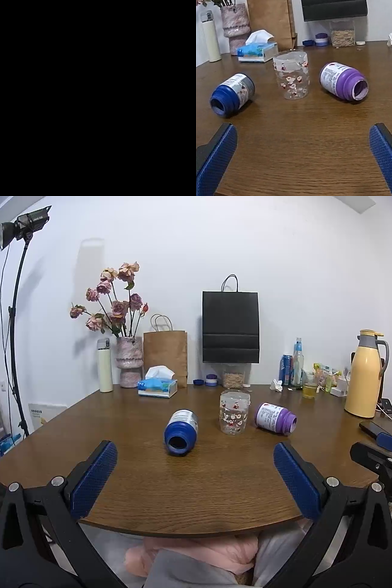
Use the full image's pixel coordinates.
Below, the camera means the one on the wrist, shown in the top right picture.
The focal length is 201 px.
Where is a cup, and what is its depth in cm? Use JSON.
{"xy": [292, 74], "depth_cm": 38.8}
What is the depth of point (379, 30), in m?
0.829
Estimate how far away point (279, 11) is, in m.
0.838
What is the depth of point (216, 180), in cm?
7.7
